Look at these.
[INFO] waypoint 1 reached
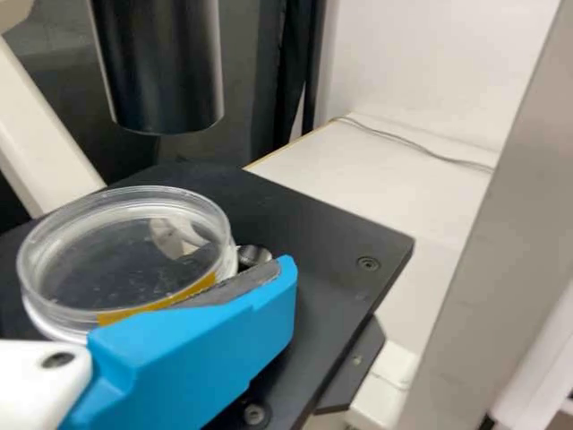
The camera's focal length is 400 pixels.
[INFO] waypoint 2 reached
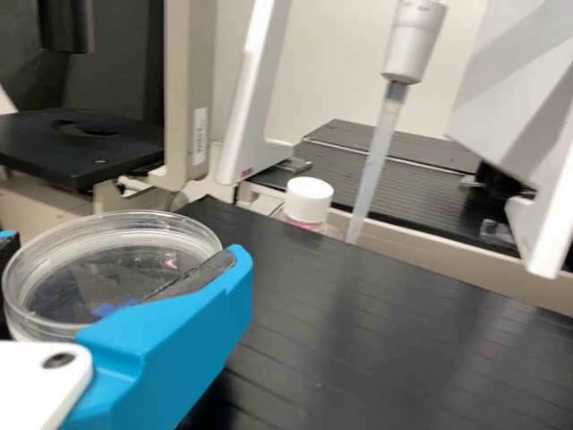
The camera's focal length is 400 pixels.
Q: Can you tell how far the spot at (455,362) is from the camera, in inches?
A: 8.3 inches.
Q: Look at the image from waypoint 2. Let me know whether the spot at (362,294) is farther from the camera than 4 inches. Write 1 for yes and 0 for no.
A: 1
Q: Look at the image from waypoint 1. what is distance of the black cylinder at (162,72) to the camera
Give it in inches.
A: 5.6 inches.
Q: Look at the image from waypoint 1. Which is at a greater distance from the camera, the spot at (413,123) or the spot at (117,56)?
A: The spot at (413,123).
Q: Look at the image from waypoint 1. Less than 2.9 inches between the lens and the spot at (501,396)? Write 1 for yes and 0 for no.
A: 0
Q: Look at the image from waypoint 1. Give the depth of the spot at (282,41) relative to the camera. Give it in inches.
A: 34.2 inches.
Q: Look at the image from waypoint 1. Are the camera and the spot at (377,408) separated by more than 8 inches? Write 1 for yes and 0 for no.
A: 0
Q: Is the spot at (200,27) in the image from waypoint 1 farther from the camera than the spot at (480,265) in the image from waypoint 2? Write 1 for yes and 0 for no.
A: 0
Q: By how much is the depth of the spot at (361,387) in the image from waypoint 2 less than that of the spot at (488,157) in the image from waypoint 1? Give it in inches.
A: 23.1 inches.
